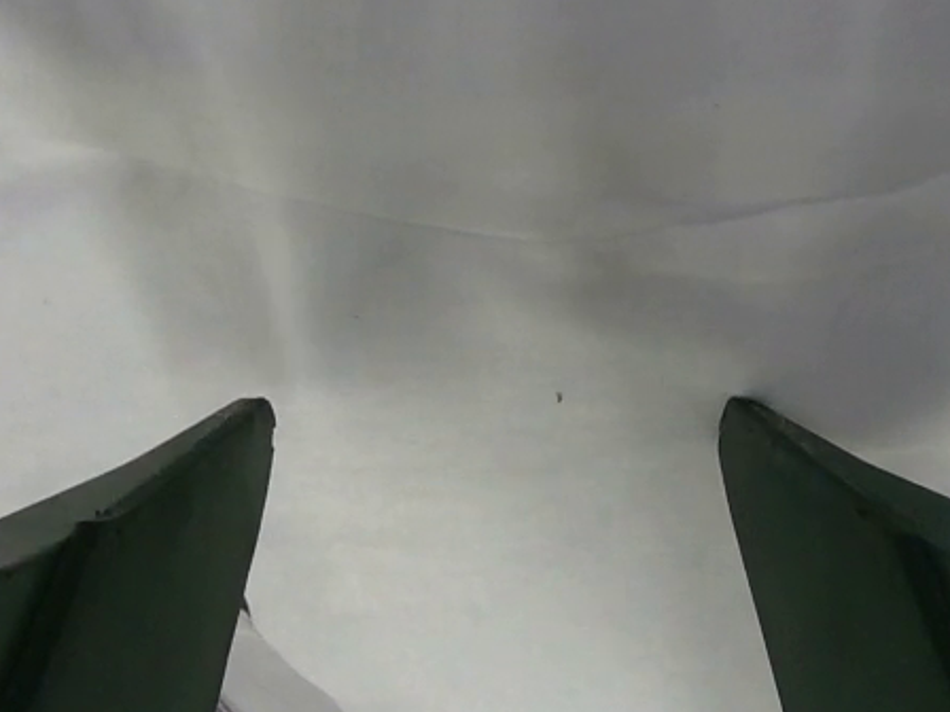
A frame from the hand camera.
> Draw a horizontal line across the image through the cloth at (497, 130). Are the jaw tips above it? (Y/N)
N
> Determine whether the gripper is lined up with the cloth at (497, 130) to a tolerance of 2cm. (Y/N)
N
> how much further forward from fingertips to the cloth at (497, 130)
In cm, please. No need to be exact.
2
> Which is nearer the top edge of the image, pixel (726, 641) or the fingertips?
the fingertips
